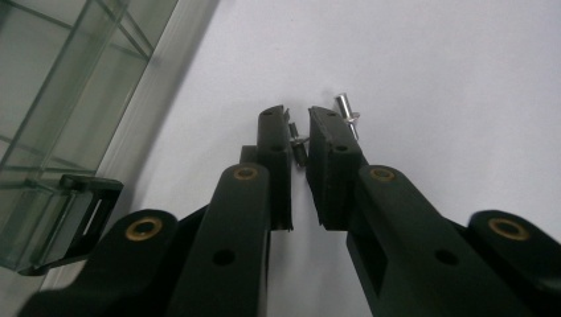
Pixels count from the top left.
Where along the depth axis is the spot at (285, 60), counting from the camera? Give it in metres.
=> About 0.115 m
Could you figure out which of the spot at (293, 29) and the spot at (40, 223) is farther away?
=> The spot at (293, 29)
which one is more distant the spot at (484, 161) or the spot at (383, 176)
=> The spot at (484, 161)
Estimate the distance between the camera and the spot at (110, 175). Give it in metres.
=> About 0.104 m
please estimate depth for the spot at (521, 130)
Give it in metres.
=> About 0.123 m
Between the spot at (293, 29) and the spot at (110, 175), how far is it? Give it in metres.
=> About 0.090 m
